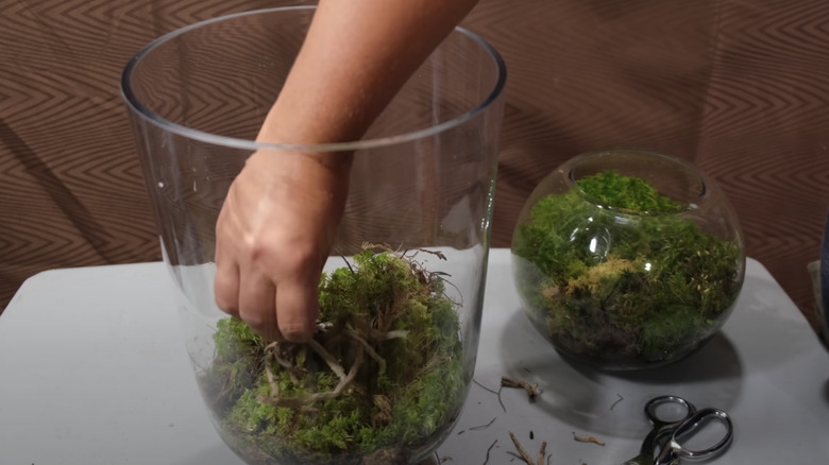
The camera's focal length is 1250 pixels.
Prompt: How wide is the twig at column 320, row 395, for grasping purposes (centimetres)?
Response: 4.8

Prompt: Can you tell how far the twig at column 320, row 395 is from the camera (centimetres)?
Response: 98.8

